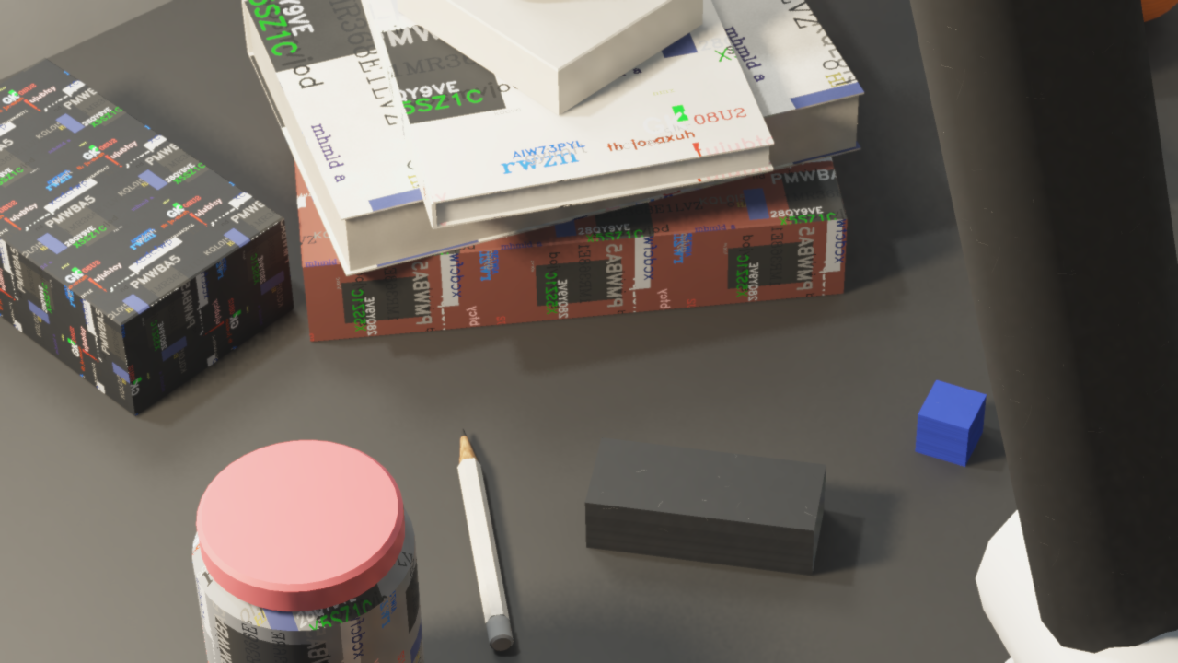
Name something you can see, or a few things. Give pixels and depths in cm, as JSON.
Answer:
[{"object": "block", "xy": [950, 423], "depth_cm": 139.3}, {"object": "jar", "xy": [307, 560], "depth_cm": 119.8}]

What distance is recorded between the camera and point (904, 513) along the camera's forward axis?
4.550ft

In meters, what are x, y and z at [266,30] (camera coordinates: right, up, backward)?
(-0.151, 0.140, -1.505)

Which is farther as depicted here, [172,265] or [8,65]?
[8,65]

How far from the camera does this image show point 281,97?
149.7 cm

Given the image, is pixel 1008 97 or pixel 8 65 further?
pixel 8 65

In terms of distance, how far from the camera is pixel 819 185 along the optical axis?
1.471 m

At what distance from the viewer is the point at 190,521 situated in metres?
1.390

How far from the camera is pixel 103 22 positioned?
5.891ft

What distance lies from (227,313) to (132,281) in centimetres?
5.2

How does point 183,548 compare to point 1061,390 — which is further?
point 183,548

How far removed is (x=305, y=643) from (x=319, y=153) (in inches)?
12.08

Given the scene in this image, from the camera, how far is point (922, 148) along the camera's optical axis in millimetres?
1561

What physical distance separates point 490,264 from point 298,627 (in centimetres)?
29.3

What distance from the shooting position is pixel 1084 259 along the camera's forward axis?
1009mm

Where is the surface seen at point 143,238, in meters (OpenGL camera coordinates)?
(-0.199, 0.041, -1.437)

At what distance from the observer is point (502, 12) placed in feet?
4.735

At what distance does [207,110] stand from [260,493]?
41.0 centimetres
